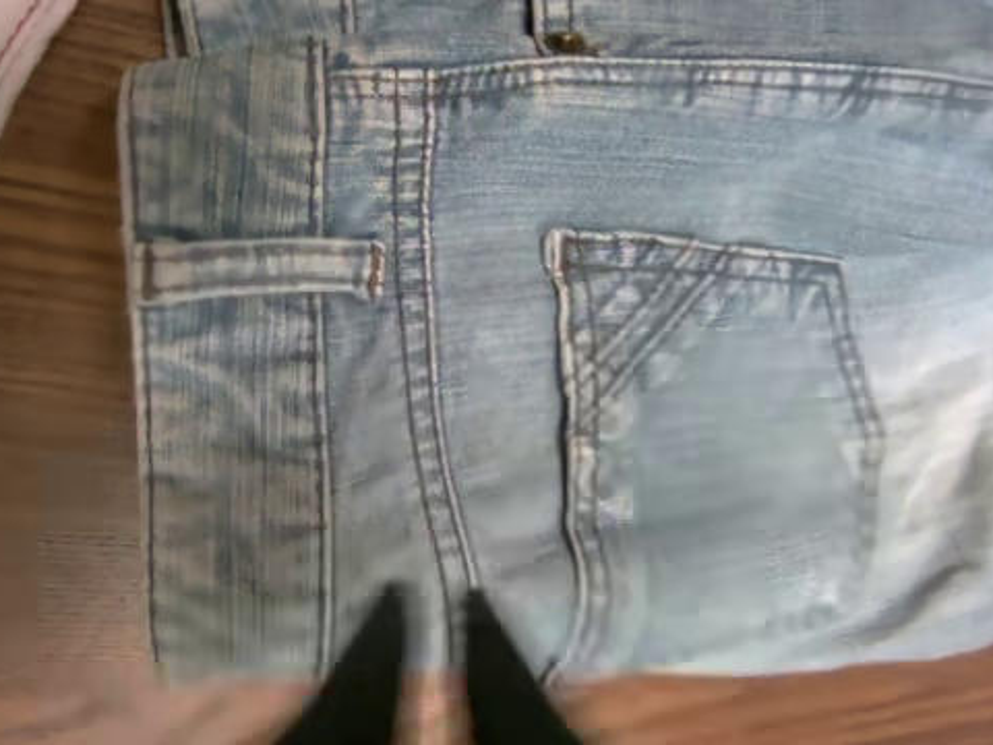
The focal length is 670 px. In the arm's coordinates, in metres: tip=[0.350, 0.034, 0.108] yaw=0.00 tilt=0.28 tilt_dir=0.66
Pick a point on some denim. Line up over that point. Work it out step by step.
Denim: at (681, 354)
Going straight down, the gripper lands at: (350, 384)
Error right in the picture ~ 0.110 m
Error up in the picture ~ 0.005 m
Picture right, in the arm's axes = (cos(yaw), sin(yaw)) = (cos(0.00), sin(0.00)) = (1.000, 0.000)
Picture up, in the arm's axes = (-sin(yaw), cos(yaw)) = (0.000, 1.000)
Move = error right * picture right + error up * picture up = 0.110 * (1.000, 0.000) + 0.005 * (0.000, 1.000) = (0.110, 0.005) m
Target = tip + move = (0.350, 0.034) + (0.110, 0.005) = (0.460, 0.039) m
Length of the move = sqrt(0.110**2 + 0.005**2) = 0.110 m
Lined up before the move (within 0.02 m)? 0.110 >= 0.02, so no
